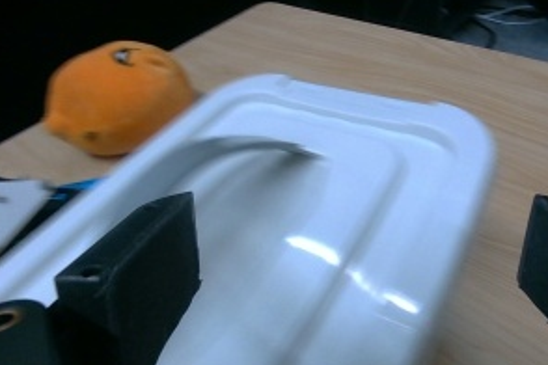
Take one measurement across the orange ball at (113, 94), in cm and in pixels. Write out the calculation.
True span: about 14.1 cm
Opposite edges: (60, 136), (166, 54)
Span in the image = sqrt((166 - 60)^2 + (136 - 54)^2) = 134 px
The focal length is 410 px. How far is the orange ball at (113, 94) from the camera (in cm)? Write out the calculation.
Depth = focal length * true span / span in the image = 410 * 14.1 / 134 = 43.1 cm
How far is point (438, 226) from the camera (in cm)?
15.6
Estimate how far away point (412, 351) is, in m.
0.128
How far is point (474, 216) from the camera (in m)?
0.160
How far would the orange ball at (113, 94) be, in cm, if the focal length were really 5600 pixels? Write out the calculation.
Depth = focal length * true span / span in the image = 5600 * 14.1 / 134 = 589.3 cm
